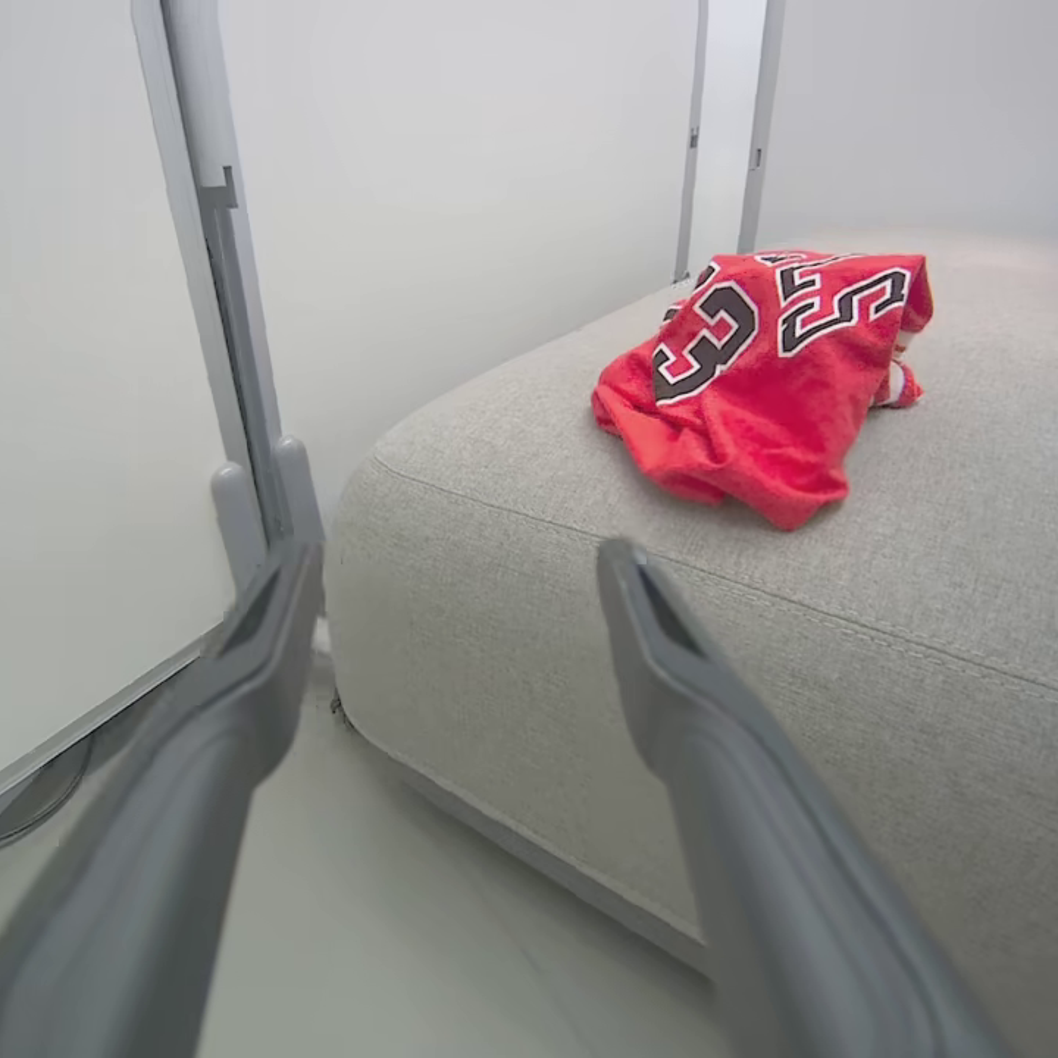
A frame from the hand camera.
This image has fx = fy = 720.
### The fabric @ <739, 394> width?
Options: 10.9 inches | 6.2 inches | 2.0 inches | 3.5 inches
6.2 inches

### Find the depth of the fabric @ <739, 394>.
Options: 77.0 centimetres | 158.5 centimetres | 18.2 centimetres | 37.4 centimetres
37.4 centimetres

